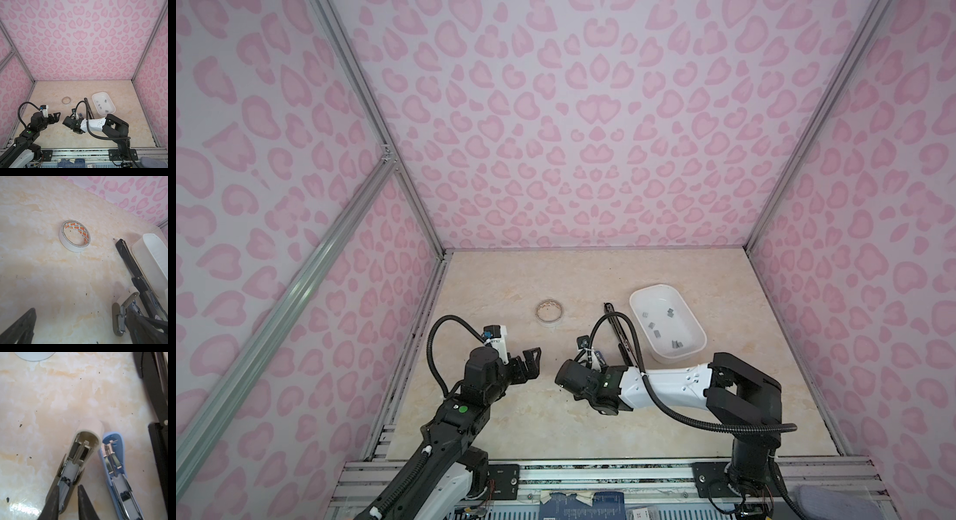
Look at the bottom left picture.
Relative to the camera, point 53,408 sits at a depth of fourteen centimetres.
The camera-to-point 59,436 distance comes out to fourteen centimetres.
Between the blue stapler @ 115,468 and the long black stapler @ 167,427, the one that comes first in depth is the blue stapler.
